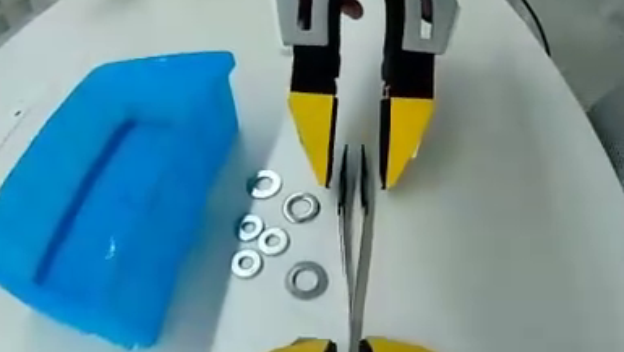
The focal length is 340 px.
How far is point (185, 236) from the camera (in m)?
0.157
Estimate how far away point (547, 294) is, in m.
0.141
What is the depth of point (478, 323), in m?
0.135
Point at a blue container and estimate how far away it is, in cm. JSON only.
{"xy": [88, 231], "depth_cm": 16.2}
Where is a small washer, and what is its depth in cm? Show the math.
Pixel: (308, 268)
Opposite edges: (293, 295), (322, 266)
Size in pixels = sqrt((322 - 293)**2 + (295 - 266)**2) = 41 px
Physical size ~ 1.9 cm
Depth = focal length * physical size / size in pixels = 340 * 1.9 / 41 = 15.8 cm
